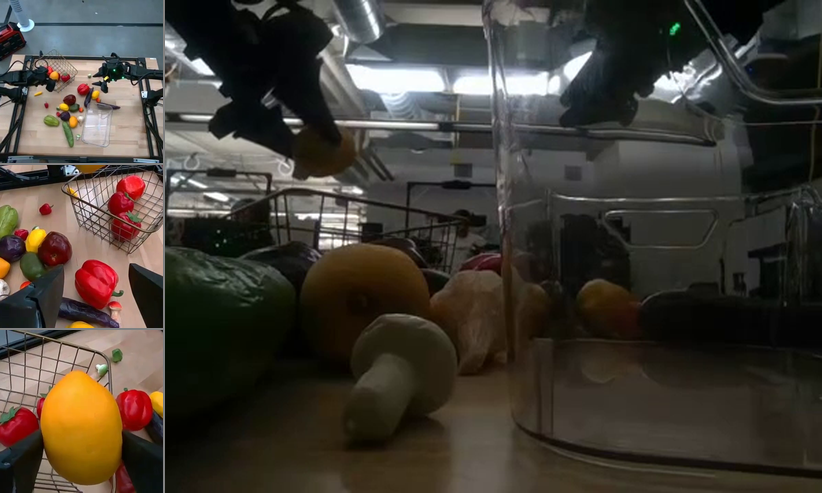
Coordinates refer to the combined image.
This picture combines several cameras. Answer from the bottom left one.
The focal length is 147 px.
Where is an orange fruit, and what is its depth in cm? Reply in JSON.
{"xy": [80, 426], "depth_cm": 8.1}
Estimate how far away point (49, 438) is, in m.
0.09
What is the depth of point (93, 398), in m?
0.09
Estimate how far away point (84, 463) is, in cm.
8.4
